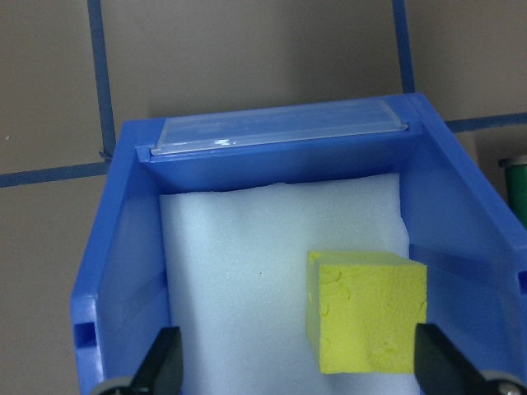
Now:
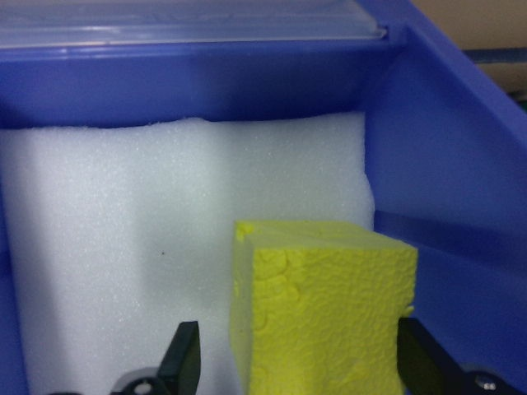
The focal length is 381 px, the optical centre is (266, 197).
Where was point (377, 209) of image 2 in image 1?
[411, 243]
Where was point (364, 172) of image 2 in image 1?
[400, 216]
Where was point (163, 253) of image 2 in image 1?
[260, 273]
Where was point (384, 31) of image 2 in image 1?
[406, 125]
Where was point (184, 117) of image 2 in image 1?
[273, 182]
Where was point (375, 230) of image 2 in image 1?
[410, 257]
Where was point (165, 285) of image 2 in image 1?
[261, 295]
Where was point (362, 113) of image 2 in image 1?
[397, 174]
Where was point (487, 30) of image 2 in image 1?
[498, 103]
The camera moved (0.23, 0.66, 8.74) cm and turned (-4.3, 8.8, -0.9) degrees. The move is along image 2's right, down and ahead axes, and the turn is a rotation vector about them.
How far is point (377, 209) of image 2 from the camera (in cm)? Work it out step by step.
In image 1: (411, 243)
Lens distortion: small
Without the rotation = (411, 243) rotated by (4.3, -8.8, 0.9) degrees = (346, 214)
Disparity in x = 346 - 377 = -31 px
Pixels from centre = 346 - 266 = 80 px
Depth = (focal length * move right - pixels from centre * move ahead) / disparity = (381 * 0.23 - 80 * 8.74) / (-31) = (87.63 - 699.2) / (-31) = -611.57 / (-31) = 19.7 cm
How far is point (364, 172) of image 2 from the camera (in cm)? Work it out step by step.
In image 1: (400, 216)
Lens distortion: small
Without the rotation = (400, 216) rotated by (4.3, -8.8, 0.9) degrees = (337, 189)
Disparity in x = 337 - 364 = -27 px
Pixels from centre = 337 - 266 = 71 px
Depth = (focal length * move right - pixels from centre * move ahead) / disparity = (381 * 0.23 - 71 * 8.74) / (-27) = (87.63 - 620.54) / (-27) = -532.91 / (-27) = 19.7 cm
